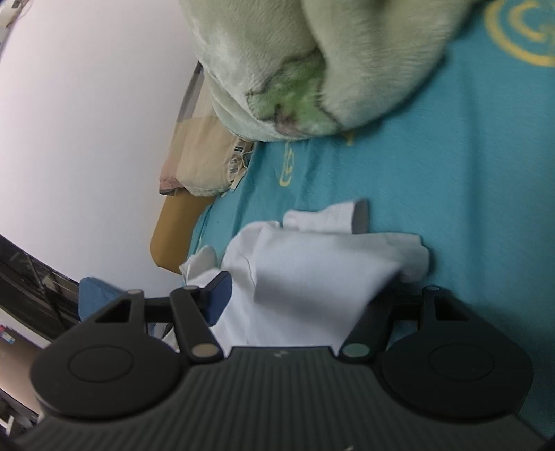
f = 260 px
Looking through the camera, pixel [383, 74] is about 0.12 metres away.
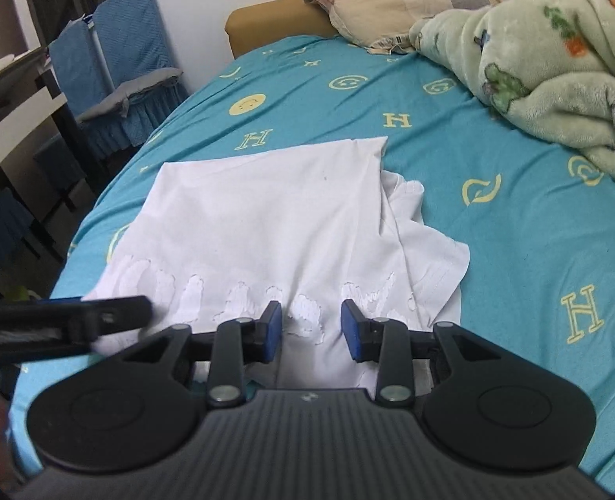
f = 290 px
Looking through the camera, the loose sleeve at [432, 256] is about 0.17 metres away.
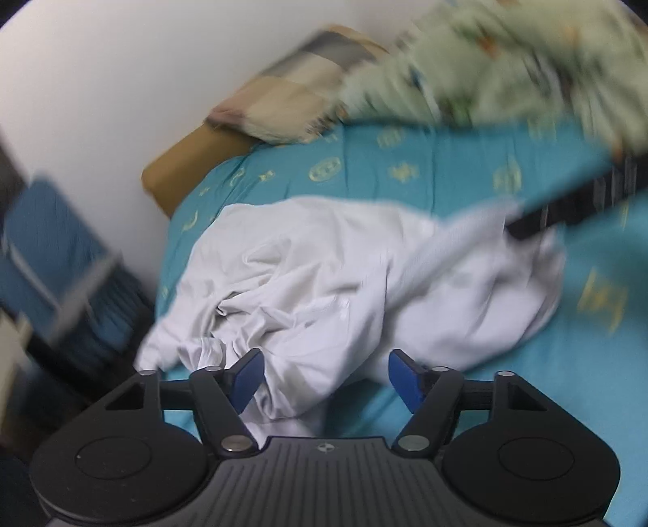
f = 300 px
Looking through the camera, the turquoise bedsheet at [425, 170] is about 0.44 metres away.
